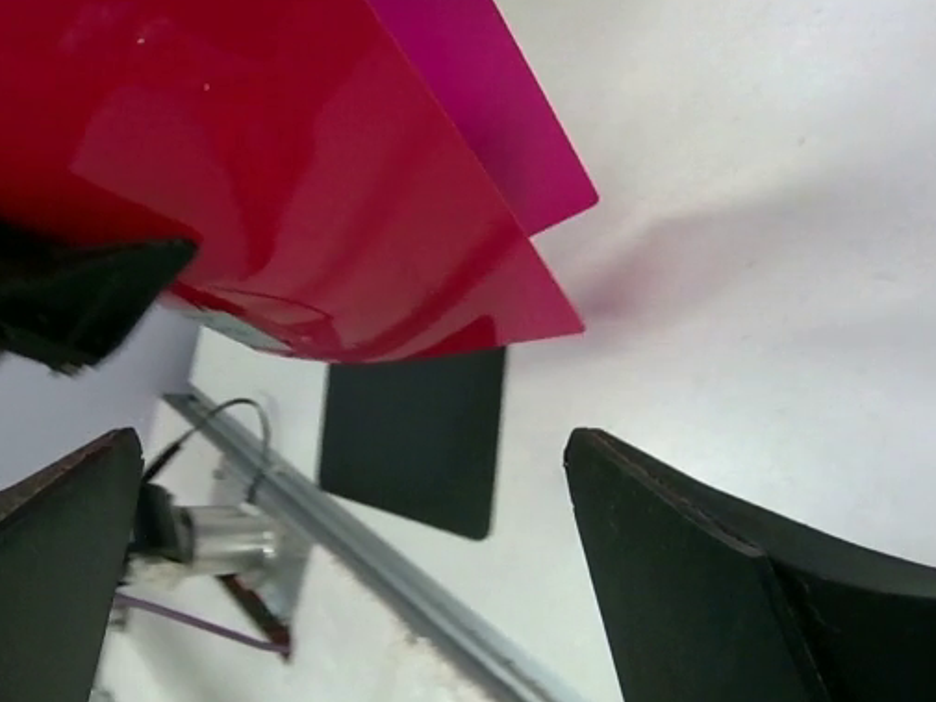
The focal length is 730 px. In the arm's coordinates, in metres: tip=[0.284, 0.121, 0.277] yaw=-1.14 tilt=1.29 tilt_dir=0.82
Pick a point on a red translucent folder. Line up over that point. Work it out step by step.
Red translucent folder: at (89, 60)
Spot straight below the gripper: (870, 481)
Offset right in the image ≈ -0.112 m
Offset up in the image ≈ 0.140 m
Image right, in the arm's axes = (cos(yaw), sin(yaw)) = (cos(-1.14), sin(-1.14)) = (0.418, -0.909)
Image up, in the arm's axes = (-sin(yaw), cos(yaw)) = (0.909, 0.418)
Move = offset right × image right + offset up × image up = -0.112 × (0.418, -0.909) + 0.140 × (0.909, 0.418) = (0.080, 0.160) m
Goal = tip + move = (0.284, 0.121) + (0.080, 0.160) = (0.364, 0.281) m
Distance to move = √(0.080² + 0.160²) = 0.179 m
Already lined up (within 0.02 m)? 0.179 ≥ 0.02, so no
